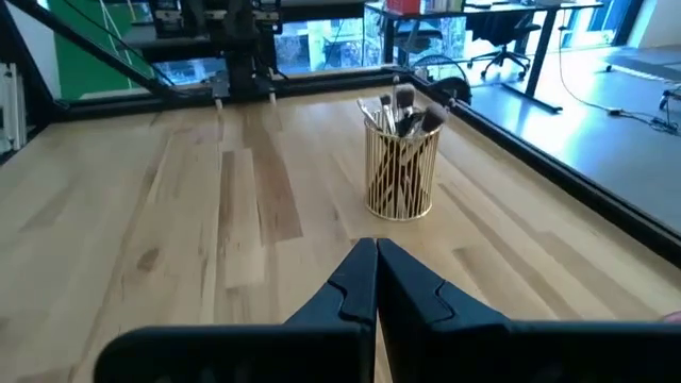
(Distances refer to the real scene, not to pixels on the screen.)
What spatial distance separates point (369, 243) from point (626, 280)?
1.045 ft

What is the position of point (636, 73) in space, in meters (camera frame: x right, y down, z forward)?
(3.031, -1.226, 3.573)

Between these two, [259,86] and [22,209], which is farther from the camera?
[259,86]

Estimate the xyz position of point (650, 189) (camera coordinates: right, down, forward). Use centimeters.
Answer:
(167.7, -0.7, 188.6)

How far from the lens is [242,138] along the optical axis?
56.2cm

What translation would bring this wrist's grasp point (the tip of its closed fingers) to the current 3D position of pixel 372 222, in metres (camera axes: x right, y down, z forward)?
(0.018, 0.016, 0.268)

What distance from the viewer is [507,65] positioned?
11.955 ft

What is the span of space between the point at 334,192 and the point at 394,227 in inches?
3.79

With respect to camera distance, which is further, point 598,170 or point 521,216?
point 598,170

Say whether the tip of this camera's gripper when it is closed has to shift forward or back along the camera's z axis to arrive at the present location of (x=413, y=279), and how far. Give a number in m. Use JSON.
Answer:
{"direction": "back", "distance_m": 0.033}

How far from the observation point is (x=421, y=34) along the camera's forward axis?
298.4 centimetres

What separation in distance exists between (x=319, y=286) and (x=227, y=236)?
12.2 cm

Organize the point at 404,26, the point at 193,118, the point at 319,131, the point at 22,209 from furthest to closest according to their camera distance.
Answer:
the point at 404,26 → the point at 193,118 → the point at 319,131 → the point at 22,209

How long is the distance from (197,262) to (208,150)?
249 millimetres

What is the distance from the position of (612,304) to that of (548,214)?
0.397ft

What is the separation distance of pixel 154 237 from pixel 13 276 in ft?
0.401

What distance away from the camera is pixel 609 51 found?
4.239 m

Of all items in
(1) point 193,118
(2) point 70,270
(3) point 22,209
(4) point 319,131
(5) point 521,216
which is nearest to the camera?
(2) point 70,270

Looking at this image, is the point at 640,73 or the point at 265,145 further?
the point at 640,73

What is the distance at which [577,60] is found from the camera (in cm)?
398.1

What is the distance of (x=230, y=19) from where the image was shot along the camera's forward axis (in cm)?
49.6

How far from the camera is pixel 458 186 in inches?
17.03

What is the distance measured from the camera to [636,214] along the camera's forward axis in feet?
1.155

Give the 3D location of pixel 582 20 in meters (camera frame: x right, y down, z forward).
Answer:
(2.724, -1.972, 3.949)

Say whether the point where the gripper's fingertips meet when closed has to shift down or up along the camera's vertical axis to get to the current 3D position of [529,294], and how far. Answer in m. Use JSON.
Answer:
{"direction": "down", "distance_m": 0.069}

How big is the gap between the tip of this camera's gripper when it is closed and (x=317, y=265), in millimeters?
226

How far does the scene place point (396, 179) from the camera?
36.1cm
